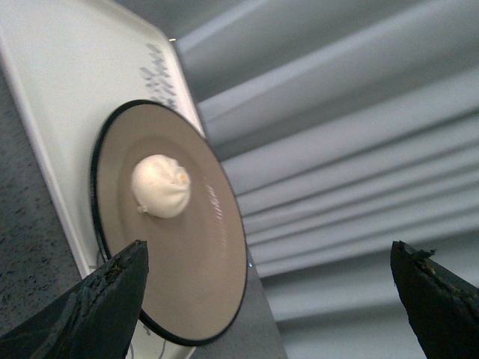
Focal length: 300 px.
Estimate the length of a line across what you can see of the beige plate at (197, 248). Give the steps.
True span: about 20.7 cm
Edges: (121, 106), (214, 338)
Span in pixels = sqrt((214 - 121)^2 + (338 - 106)^2) = 250 px
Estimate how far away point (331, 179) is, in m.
0.444
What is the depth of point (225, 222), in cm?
37.1
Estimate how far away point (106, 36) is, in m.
0.354
